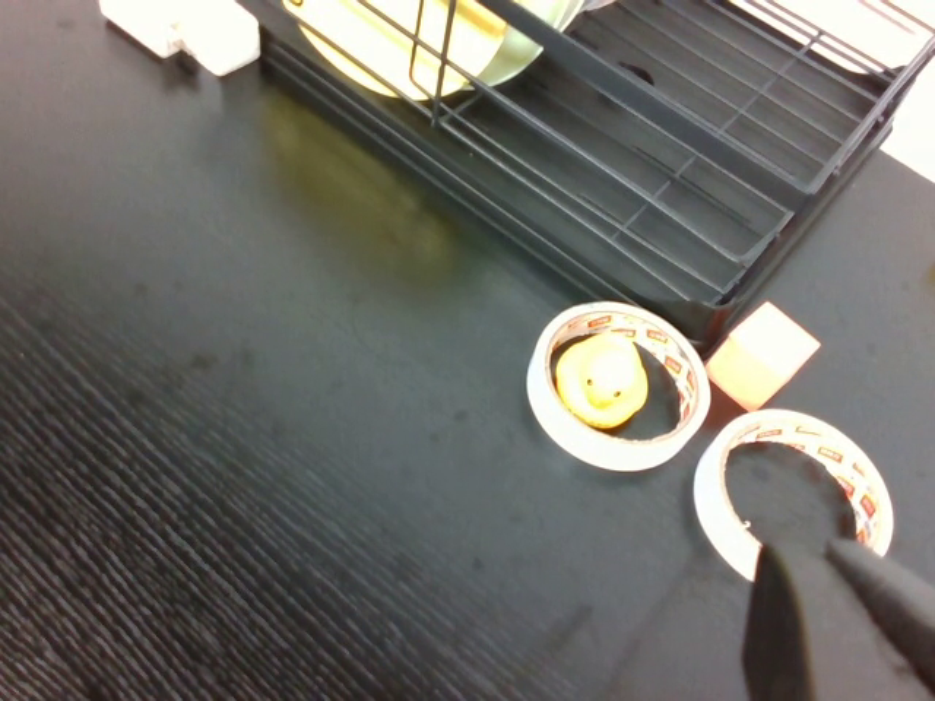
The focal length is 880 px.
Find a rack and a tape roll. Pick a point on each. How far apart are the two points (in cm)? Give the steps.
Rack: at (661, 189), depth: about 53.7 cm
Tape roll: at (605, 451), depth: about 43.7 cm
Difference in the image plane: about 15.8 cm
Depth difference = 53.7 - 43.7 = 10.0 cm
Total distance = sqrt(difference in the image plane^2 + depth difference^2) = sqrt(15.8^2 + 10.0^2) = 18.7 cm
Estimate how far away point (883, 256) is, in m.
0.569
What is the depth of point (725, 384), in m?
0.480
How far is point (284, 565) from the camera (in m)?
0.387
